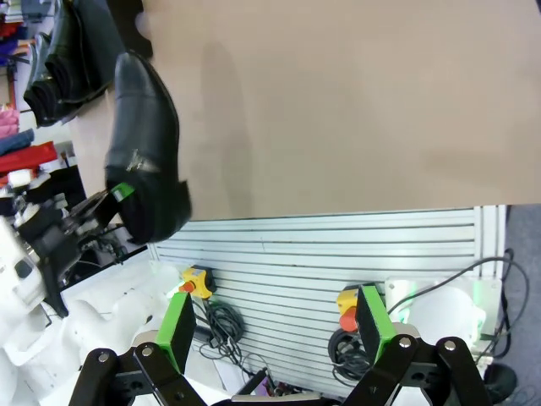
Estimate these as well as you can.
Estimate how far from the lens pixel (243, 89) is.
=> ~0.470 m.
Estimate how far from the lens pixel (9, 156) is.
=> ~1.303 m.
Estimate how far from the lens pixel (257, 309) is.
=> ~0.838 m.
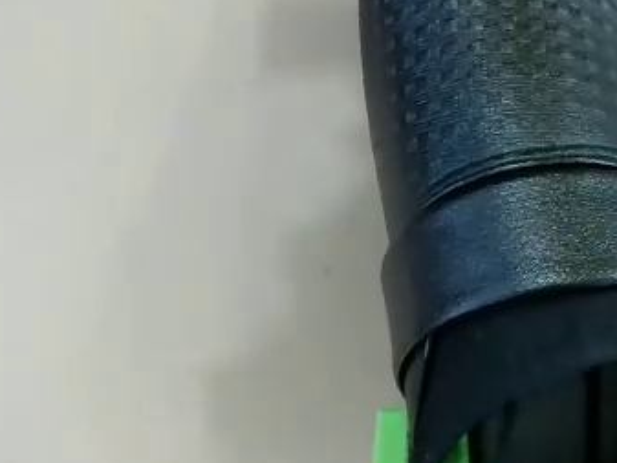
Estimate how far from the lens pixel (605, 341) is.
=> ~0.100 m.
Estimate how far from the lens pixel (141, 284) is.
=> ~0.205 m.
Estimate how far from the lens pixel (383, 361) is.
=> ~0.203 m.
